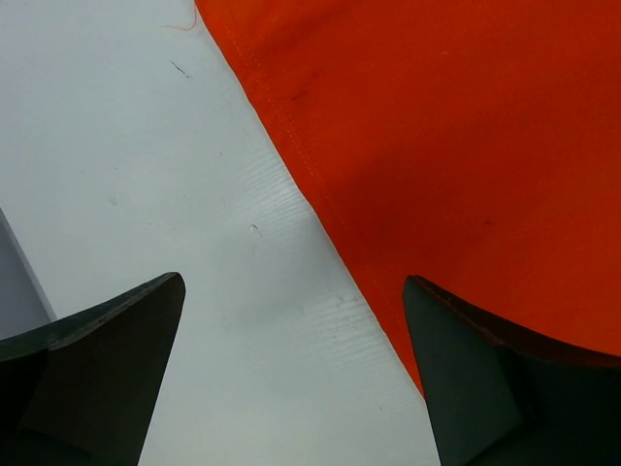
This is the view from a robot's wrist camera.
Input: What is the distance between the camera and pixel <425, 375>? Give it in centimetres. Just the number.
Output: 12.3
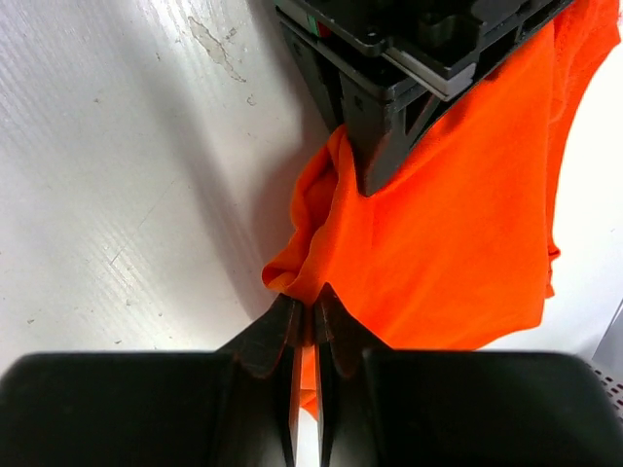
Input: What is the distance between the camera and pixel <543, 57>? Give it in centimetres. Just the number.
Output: 16.6
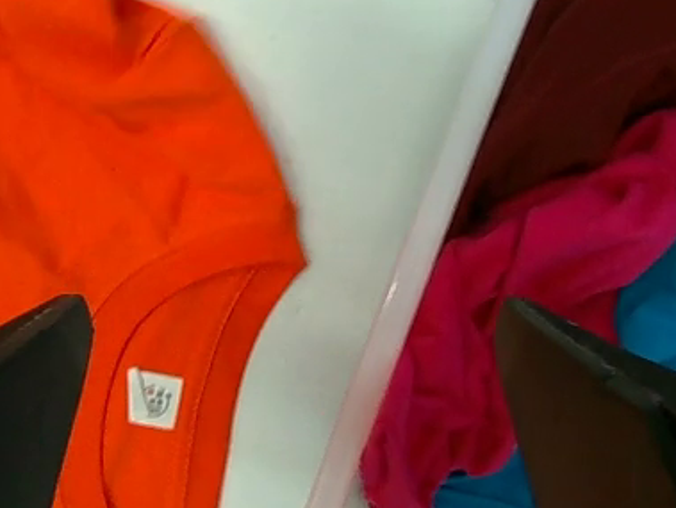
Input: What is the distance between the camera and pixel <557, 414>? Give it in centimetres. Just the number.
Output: 11.9
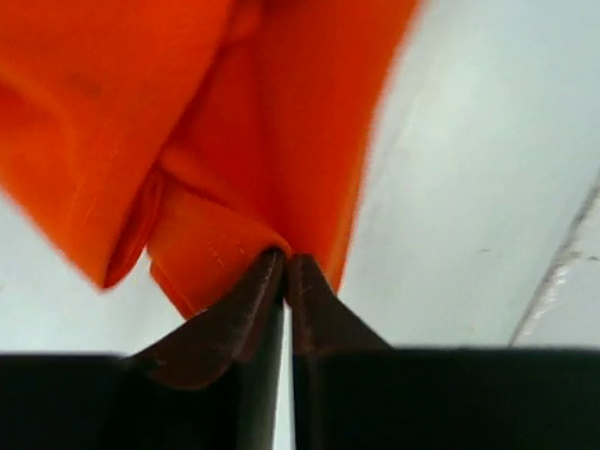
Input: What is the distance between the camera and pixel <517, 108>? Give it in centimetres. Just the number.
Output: 26.4
